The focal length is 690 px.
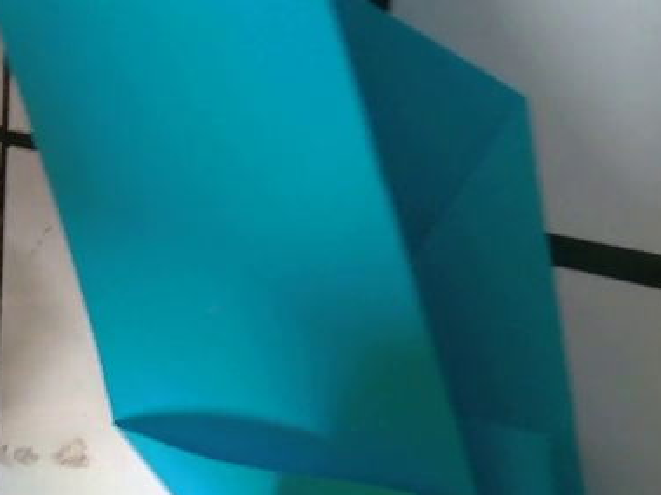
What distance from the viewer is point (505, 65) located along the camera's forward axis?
9.4 cm

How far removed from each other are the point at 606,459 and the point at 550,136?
41 mm

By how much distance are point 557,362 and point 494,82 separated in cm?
3.7

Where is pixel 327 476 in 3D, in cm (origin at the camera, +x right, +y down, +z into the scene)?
(0.0, 3.0, 8.8)

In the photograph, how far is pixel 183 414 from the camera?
11.3 cm

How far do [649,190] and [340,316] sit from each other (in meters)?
0.039

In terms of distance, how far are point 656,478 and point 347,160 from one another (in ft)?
0.177

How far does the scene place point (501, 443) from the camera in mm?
90

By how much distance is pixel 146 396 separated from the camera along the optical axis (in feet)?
0.402

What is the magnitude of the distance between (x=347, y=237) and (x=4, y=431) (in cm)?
13.5

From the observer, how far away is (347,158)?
0.078m

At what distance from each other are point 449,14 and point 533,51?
0.043 ft

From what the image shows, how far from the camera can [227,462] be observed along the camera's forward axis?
104 millimetres

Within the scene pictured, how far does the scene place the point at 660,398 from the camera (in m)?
0.085

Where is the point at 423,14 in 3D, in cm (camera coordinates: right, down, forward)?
(1.3, -3.2, 9.9)

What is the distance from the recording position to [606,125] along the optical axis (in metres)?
0.087

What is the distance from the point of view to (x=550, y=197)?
0.091 m

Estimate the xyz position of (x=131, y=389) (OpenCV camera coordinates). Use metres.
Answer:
(-0.038, 0.027, 0.127)
